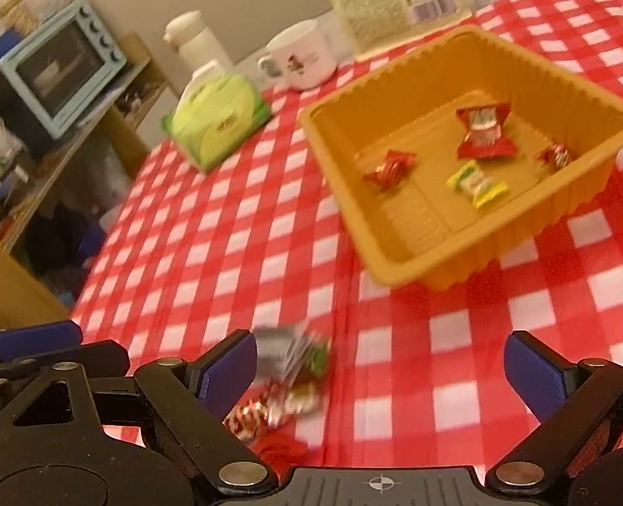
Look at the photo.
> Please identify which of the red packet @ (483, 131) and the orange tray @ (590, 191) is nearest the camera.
Looks like the orange tray.
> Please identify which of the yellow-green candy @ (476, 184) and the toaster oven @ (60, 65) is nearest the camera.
Looks like the yellow-green candy.
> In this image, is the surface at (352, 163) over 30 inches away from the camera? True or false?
False
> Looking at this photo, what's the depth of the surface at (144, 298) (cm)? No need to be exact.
The camera is 53 centimeters from the surface at (144, 298).
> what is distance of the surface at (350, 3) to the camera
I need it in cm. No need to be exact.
Depth: 62 centimeters.
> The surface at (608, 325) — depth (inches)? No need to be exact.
Roughly 10 inches from the viewpoint.
